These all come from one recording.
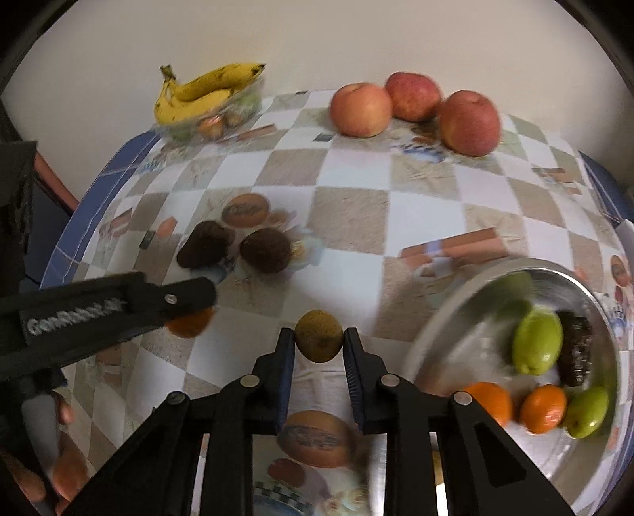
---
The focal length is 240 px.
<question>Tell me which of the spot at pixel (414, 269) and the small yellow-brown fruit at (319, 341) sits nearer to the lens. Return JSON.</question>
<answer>{"result": "small yellow-brown fruit at (319, 341)"}</answer>
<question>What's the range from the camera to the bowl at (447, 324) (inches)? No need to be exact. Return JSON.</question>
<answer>{"result_in": 5}</answer>
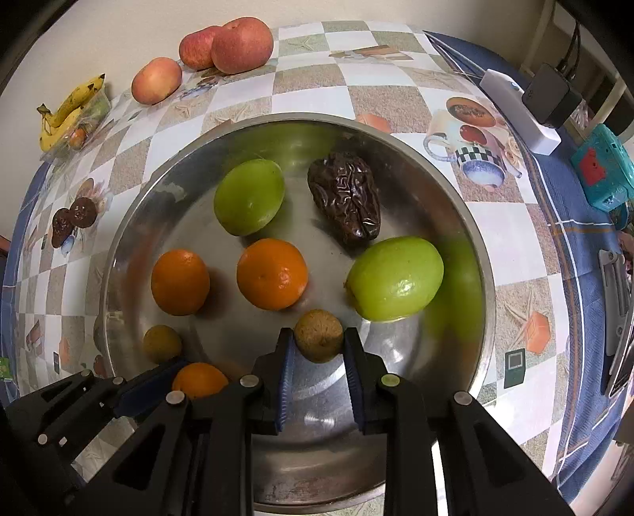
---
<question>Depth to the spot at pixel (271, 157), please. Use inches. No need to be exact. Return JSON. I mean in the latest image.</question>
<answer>{"result_in": 6}</answer>
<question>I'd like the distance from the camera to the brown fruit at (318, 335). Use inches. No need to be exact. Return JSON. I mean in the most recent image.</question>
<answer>{"result_in": 4}</answer>
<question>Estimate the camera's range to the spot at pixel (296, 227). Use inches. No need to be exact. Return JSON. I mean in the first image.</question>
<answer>{"result_in": 8}</answer>
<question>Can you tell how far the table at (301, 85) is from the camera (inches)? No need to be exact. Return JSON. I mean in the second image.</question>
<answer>{"result_in": 7}</answer>
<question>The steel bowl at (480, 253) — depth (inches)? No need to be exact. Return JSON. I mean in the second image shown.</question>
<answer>{"result_in": 4}</answer>
